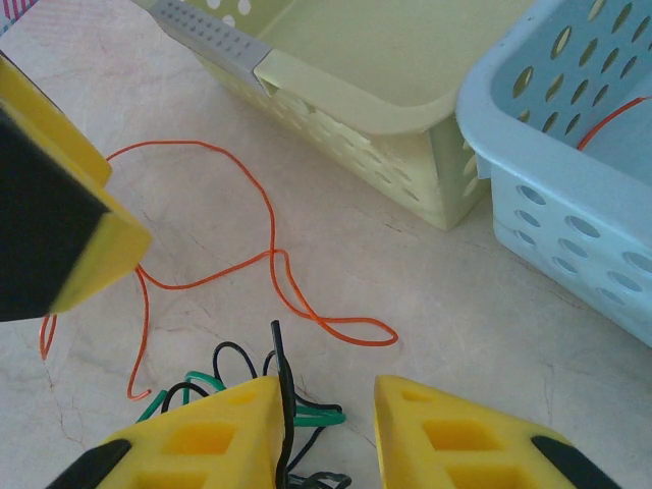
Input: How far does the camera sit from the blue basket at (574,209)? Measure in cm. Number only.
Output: 7.4
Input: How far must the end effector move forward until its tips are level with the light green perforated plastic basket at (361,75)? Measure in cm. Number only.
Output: 17.2
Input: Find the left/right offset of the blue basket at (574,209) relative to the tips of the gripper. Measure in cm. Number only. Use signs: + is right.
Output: 4.6
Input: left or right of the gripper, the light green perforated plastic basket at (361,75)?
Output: right
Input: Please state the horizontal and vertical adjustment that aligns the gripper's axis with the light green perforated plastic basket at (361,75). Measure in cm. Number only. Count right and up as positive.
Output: (2.0, 5.9)
